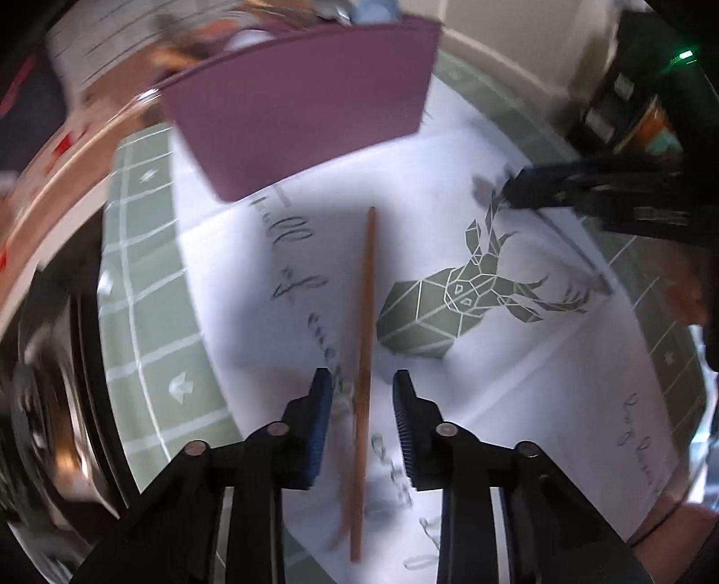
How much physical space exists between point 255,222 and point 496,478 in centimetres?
18.5

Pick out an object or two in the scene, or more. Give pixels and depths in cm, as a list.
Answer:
- purple utensil holder (296, 112): 13.4 cm
- brown wooden chopstick (366, 314): 15.2 cm
- white deer-print cloth (516, 382): 13.9 cm

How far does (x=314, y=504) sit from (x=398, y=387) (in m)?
0.081

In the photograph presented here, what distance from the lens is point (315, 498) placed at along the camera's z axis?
0.115 metres

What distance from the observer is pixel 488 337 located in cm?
14.8

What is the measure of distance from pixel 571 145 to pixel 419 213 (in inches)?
10.11

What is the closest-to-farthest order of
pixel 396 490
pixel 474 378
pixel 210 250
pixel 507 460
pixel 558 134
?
pixel 507 460 < pixel 396 490 < pixel 474 378 < pixel 210 250 < pixel 558 134

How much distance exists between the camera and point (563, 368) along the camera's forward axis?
0.463 feet

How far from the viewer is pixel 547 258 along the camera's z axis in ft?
0.551

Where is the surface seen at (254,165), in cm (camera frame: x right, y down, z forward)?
(-6.9, -9.0, 15.5)

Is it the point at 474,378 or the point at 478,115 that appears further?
the point at 478,115

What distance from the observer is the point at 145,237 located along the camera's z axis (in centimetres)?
15.7

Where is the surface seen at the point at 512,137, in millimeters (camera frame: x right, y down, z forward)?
(151, -165, 208)

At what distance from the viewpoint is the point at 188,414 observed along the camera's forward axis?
0.124 meters

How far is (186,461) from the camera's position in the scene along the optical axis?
61 millimetres

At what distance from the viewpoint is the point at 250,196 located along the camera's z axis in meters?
0.175

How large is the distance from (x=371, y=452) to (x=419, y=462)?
0.067 m

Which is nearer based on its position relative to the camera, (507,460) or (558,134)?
(507,460)
